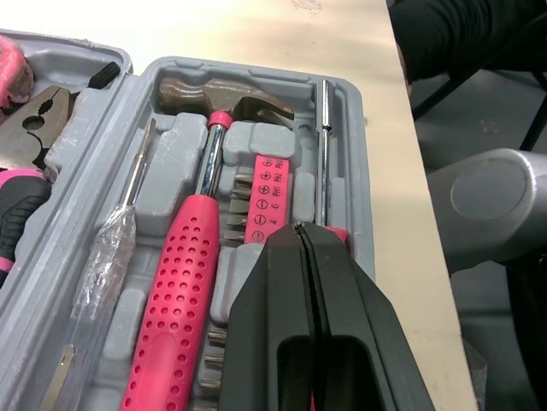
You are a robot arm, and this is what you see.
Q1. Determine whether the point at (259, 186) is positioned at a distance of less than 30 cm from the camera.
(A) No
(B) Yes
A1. B

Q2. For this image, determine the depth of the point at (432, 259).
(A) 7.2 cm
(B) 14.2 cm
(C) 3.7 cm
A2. B

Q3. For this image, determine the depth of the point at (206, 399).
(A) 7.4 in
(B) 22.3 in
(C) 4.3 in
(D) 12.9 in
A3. C

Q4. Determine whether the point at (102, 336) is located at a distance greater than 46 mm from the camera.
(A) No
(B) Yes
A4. B

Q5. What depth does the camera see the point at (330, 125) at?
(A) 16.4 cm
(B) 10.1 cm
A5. A

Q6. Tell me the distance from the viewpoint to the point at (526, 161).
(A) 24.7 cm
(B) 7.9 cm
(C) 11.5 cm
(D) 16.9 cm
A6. A

